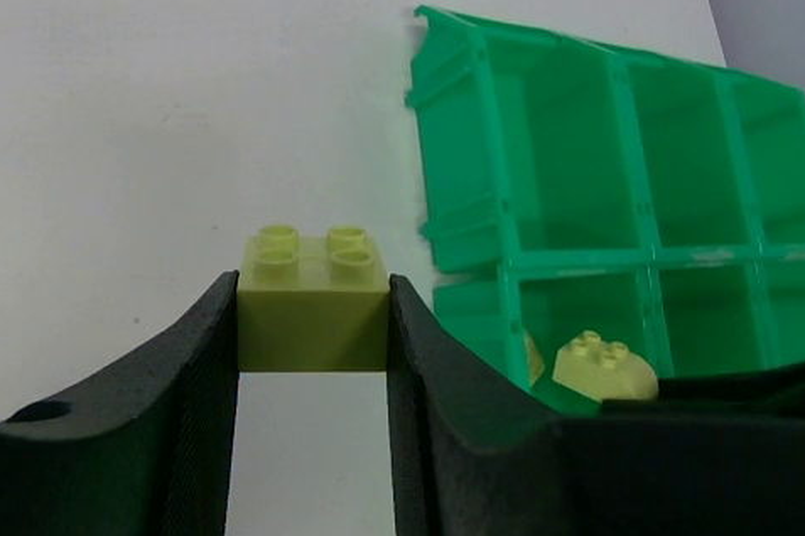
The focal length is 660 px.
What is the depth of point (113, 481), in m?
0.06
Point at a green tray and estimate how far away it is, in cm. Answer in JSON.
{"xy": [628, 194], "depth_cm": 41.1}
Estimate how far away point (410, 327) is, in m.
0.11
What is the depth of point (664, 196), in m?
0.52
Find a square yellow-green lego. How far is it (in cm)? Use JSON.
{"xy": [314, 294], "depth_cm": 13.1}
